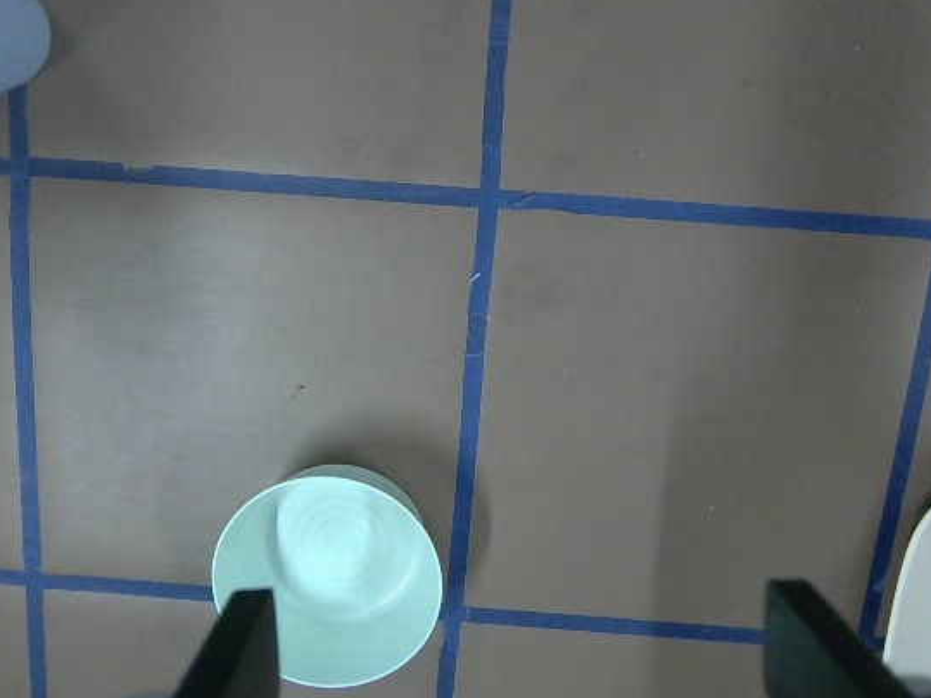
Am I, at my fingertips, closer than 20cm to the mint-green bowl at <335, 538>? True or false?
false
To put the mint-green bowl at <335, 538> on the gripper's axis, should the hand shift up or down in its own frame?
down
